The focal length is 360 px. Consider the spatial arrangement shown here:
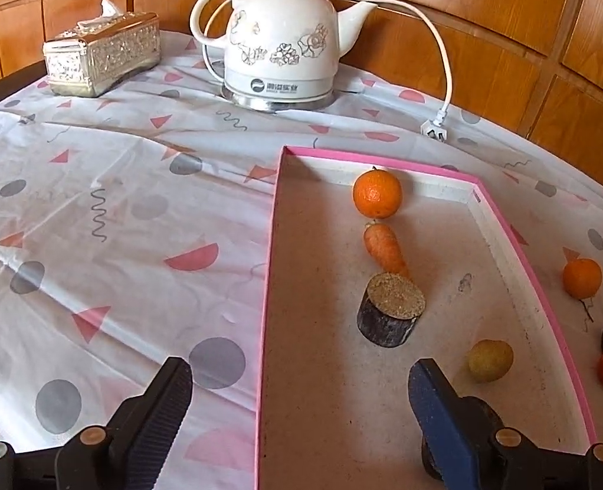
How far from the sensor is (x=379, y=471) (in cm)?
14.8

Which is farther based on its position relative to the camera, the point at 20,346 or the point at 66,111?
the point at 66,111

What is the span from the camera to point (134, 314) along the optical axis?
195 millimetres

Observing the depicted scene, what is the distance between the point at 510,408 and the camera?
6.97 inches

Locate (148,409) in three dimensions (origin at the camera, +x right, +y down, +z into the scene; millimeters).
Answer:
(-39, 41, 79)

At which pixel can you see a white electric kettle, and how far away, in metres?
[281, 36], 0.367 metres

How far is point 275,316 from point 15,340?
0.548 ft

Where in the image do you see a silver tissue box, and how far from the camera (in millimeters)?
(102, 55), 413 millimeters

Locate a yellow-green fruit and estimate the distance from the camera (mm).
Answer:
(492, 359), 178 mm

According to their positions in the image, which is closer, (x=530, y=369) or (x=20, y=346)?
(x=20, y=346)

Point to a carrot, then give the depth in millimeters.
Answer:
[385, 250], 240 millimeters

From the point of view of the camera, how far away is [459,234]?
0.29 meters

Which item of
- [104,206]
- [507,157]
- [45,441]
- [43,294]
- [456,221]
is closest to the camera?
[45,441]

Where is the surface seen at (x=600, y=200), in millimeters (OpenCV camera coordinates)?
(442, -73, 399)

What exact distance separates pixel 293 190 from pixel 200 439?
0.670 ft

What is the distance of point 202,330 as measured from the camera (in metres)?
0.20

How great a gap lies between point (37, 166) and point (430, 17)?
1.756 ft

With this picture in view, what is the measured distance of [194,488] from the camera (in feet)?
0.44

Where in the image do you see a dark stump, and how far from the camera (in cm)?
(390,317), 18.5 cm

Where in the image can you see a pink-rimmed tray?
(271,327)

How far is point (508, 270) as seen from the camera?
254mm

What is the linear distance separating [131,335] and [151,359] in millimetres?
20

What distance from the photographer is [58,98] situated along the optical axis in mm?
430
